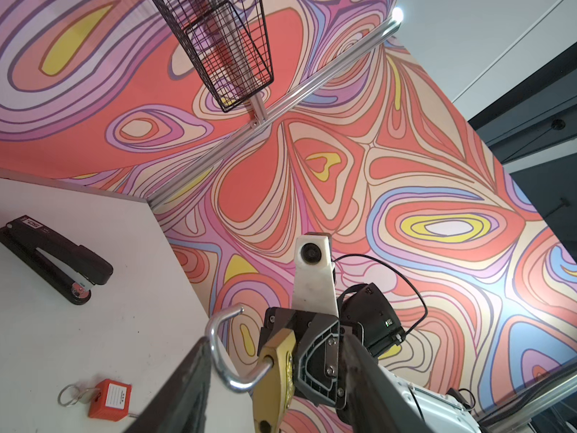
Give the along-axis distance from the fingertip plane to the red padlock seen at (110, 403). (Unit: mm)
132 mm or so.
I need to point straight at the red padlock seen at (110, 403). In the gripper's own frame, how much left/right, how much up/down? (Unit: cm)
Shift 23.1 cm left and 28.6 cm down.
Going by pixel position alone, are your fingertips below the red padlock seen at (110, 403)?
No.
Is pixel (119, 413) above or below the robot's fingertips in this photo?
In the photo, pixel (119, 413) is below the robot's fingertips.
